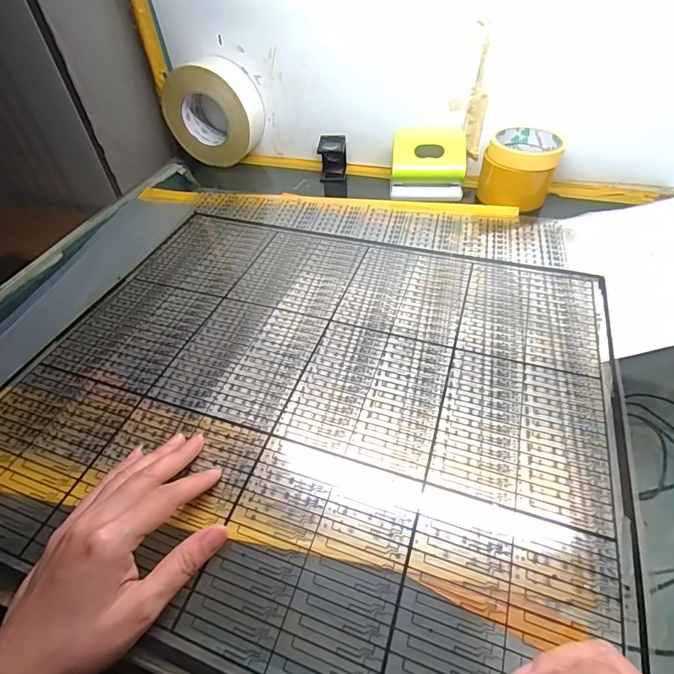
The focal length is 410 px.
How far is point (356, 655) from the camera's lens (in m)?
0.231

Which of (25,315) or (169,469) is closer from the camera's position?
(169,469)

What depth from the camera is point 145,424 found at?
343 millimetres

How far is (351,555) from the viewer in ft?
0.868

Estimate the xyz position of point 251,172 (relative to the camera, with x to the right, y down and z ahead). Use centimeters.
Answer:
(-15.3, -29.5, 74.1)

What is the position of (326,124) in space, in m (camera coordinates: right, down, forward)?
(-0.016, -0.331, 0.643)

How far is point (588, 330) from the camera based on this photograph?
392mm

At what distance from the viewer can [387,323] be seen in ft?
1.345

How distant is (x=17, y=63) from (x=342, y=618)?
1131 millimetres

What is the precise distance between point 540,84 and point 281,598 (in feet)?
2.173

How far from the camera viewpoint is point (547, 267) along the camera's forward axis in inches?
18.11

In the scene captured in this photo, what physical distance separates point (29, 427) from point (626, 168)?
2.512 feet

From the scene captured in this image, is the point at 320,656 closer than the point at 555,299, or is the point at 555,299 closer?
the point at 320,656

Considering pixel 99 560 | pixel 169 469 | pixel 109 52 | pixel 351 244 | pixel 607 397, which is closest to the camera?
pixel 99 560

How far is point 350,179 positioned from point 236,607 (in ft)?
1.999

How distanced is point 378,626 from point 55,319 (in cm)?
42.3

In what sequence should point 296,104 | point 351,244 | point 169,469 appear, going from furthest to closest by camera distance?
point 296,104
point 351,244
point 169,469

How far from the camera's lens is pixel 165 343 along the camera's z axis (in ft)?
1.325

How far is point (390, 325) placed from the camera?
1.340ft

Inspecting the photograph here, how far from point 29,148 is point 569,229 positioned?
3.973 ft

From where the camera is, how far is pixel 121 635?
0.226m

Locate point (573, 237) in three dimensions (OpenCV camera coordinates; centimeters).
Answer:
(28.7, -12.0, 50.1)

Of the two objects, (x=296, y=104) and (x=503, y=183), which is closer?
(x=503, y=183)
